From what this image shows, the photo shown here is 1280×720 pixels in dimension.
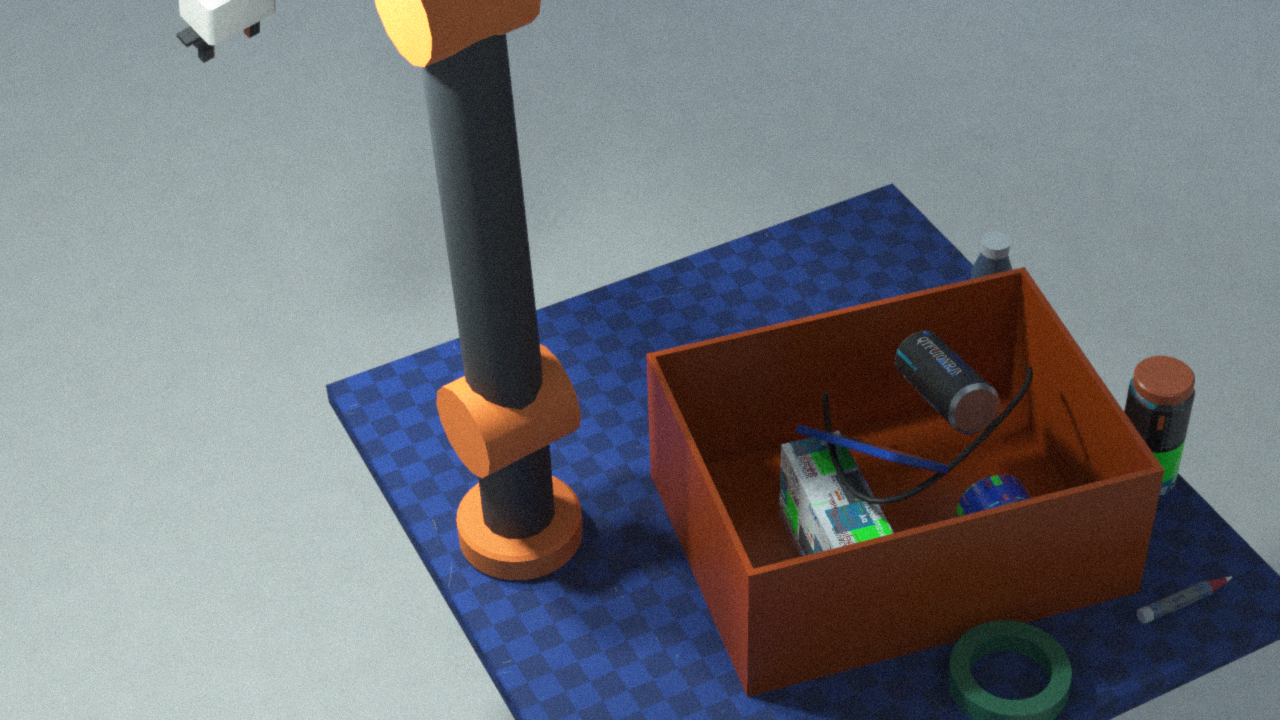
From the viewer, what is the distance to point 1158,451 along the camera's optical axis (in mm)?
2056

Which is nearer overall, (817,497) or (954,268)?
(817,497)

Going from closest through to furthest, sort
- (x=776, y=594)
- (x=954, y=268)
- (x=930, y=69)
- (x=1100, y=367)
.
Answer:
(x=776, y=594)
(x=954, y=268)
(x=1100, y=367)
(x=930, y=69)

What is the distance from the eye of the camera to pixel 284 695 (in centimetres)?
307.6

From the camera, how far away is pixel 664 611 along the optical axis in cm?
201.6

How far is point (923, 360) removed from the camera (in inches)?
79.68

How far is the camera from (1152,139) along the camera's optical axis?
3993 mm

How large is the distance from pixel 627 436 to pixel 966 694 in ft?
1.569

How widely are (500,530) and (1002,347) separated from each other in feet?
1.834

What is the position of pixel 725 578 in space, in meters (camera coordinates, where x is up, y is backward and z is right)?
(-0.200, -1.914, 0.078)

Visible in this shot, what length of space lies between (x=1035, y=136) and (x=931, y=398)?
2120mm

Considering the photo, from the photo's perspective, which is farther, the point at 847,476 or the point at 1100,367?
the point at 1100,367

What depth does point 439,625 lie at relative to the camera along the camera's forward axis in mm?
3165

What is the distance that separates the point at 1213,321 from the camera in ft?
11.859

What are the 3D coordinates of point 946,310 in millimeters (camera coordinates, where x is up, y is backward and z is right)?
(50, -2110, 309)

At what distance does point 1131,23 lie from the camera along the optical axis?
4277 mm

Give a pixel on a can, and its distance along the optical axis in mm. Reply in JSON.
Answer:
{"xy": [947, 382], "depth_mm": 1977}

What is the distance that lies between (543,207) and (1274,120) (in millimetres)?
1419
